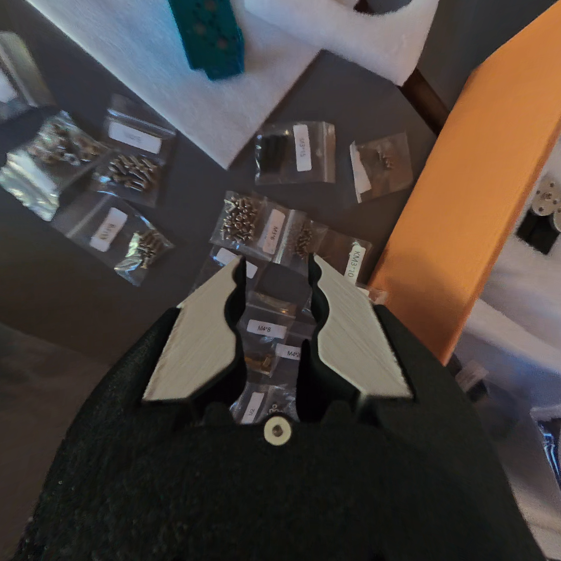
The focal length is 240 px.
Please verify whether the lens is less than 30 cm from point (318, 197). yes
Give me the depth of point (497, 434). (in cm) 17.5
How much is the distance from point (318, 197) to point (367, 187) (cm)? 3.9
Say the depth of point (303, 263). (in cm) 17.9
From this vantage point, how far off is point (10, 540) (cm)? 17.1
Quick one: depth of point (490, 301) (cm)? 13.9
